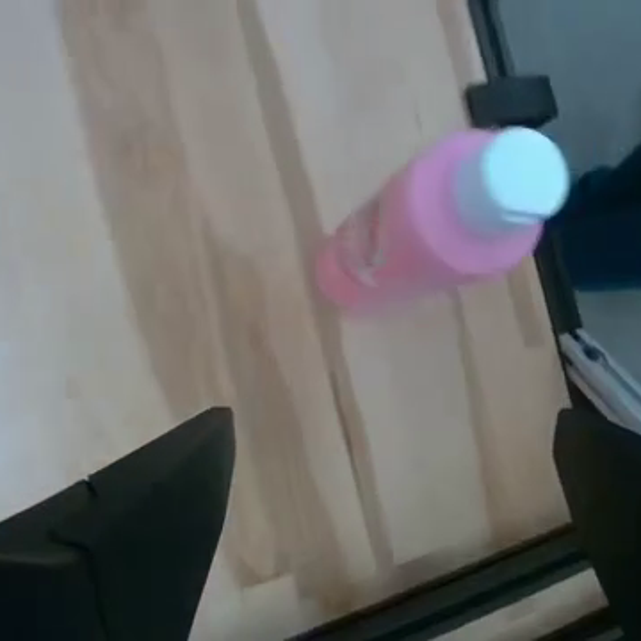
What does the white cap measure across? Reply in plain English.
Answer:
Measured across, the white cap comes to 3cm.
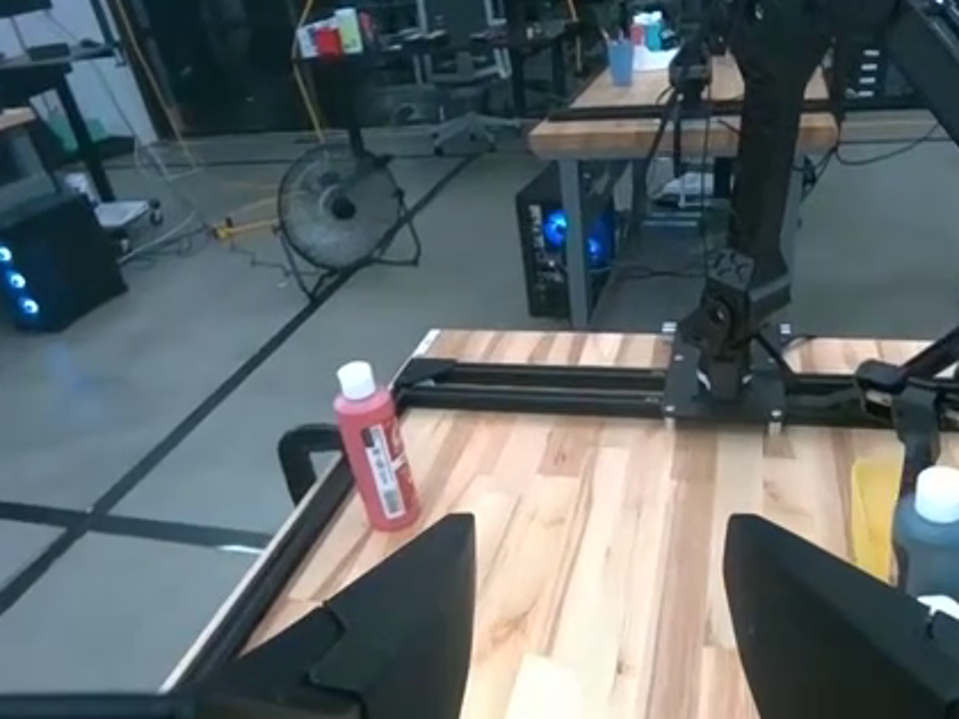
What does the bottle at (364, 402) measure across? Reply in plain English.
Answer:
Measured across, the bottle at (364, 402) comes to 5cm.
